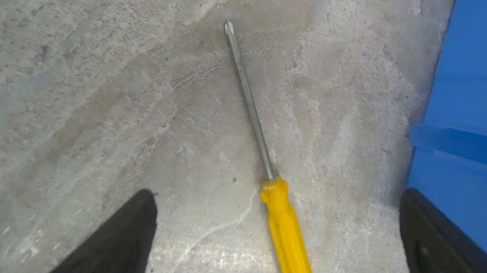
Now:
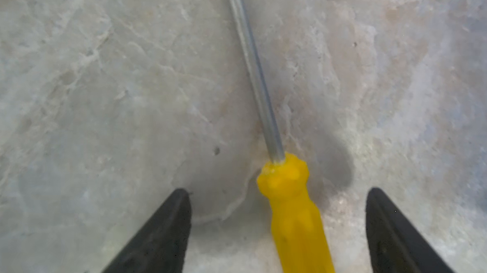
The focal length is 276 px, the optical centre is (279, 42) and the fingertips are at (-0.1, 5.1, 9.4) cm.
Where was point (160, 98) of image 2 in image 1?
[203, 150]
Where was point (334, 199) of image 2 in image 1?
[301, 204]
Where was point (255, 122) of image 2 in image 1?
[256, 160]
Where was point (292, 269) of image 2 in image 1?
[282, 246]
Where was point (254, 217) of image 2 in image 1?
[256, 221]
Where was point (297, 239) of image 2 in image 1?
[285, 226]
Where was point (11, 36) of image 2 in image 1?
[120, 119]
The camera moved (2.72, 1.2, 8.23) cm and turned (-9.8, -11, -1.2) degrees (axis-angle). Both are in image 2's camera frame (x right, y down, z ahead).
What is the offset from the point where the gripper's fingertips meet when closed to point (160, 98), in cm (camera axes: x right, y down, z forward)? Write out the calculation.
Same point in image 1: (203, 150)
Lens distortion: small
With the camera's turn undone = (203, 150) rotated by (9.8, 11, 1.2) degrees = (259, 95)
Parallax in x = 259 - 160 = 99 px
Pixels from centre = 259 - 279 = -20 px
Depth = (focal length × move right - pixels from centre × move ahead) / parallax = (276 × 2.72 - (-20) × 8.23) / 99 = (750.72 - (-164.6)) / 99 = 915.32 / 99 = 9.2 cm
Right of the camera ≈ -4.0 cm
Down from the camera ≈ 1.7 cm
Offset = (right, down, depth) - fingertips = (-4.0, 1.7, 9.2) - (-0.1, 5.1, 9.4) = (-3.9, -3.4, -0.2) cm
Would closing now pinch that exact spot? no
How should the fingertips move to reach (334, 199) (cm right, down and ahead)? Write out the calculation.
Same point in image 1: (301, 204)
Lens distortion: small, but non-square pixels can throw off triangulation
Depth ≈ 10.6 cm
Right of the camera ≈ 2.1 cm
Down from the camera ≈ 5.6 cm
Offset = (right, down, depth) - fingertips = (2.1, 5.6, 10.6) - (-0.1, 5.1, 9.4) = (2.2, 0.5, 1.2) cm
Would closing now pinch that exact spot? maybe
